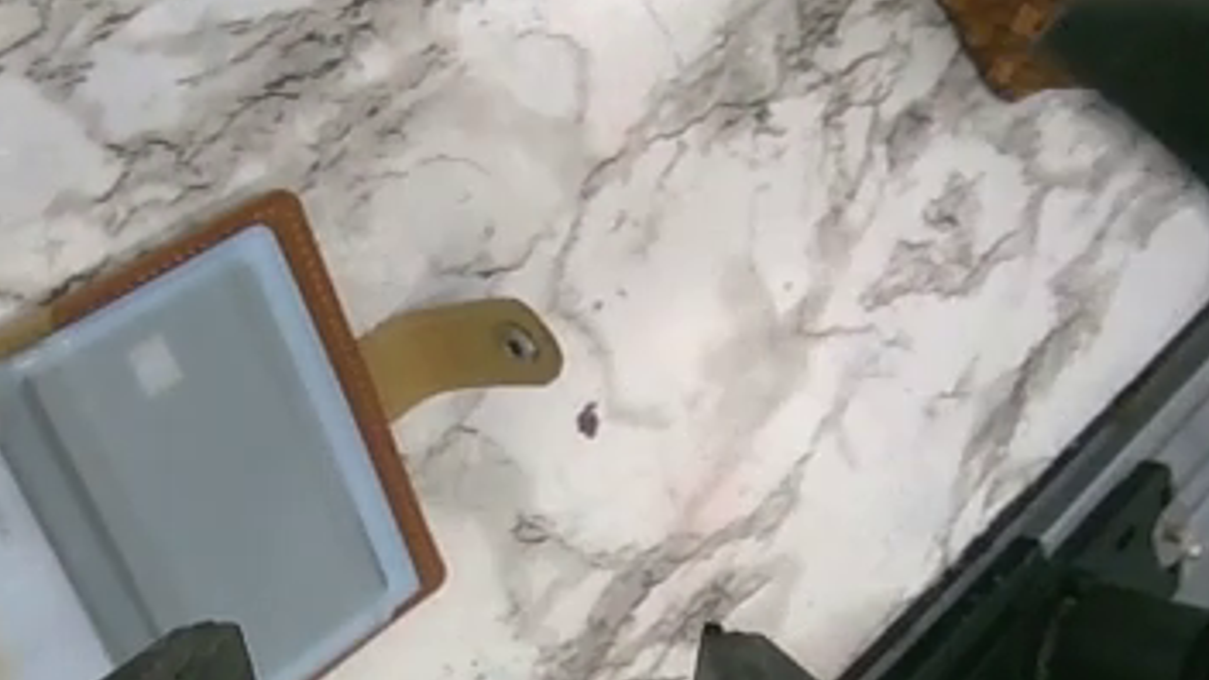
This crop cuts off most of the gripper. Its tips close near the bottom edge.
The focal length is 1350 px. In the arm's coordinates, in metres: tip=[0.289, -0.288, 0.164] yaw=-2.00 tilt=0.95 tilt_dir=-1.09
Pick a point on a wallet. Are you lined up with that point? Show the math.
Wallet: pixel (156, 455)
Going straight down, the gripper lands at: (16, 497)
Error right in the picture ~ 0.028 m
Error up in the picture ~ 0.005 m
Picture right, in the arm's axes = (cos(yaw), sin(yaw)) = (cos(-2.00), sin(-2.00)) = (-0.416, -0.909)
Picture up, in the arm's axes = (-sin(yaw), cos(yaw)) = (0.909, -0.416)
Move = error right * picture right + error up * picture up = 0.028 * (-0.416, -0.909) + 0.005 * (0.909, -0.416) = (-0.007, -0.028) m
Target = tip + move = (0.289, -0.288) + (-0.007, -0.028) = (0.282, -0.316) m
Distance to move = sqrt((-0.007)**2 + (-0.028)**2) = 0.029 m
Lined up (within 0.02 m)? 0.029 >= 0.02, so no
